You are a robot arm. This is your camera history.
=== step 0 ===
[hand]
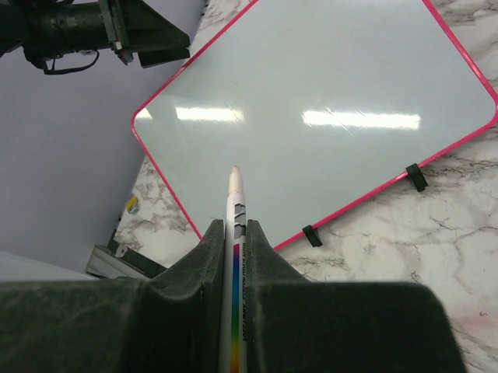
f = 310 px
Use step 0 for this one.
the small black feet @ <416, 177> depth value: 36.7 centimeters
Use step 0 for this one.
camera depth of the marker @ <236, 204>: 15.1 centimeters
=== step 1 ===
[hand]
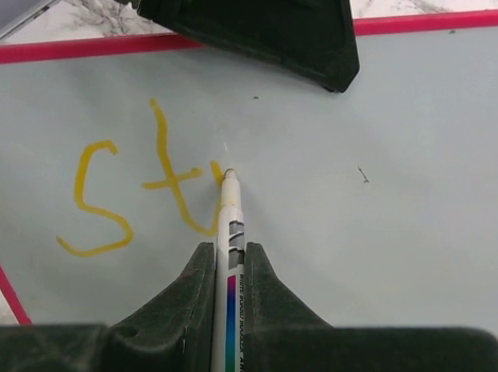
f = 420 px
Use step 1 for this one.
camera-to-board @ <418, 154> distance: 18.5 centimeters
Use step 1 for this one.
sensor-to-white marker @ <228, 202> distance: 16.3 centimeters
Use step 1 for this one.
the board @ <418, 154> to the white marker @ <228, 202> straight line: 8.8 centimeters
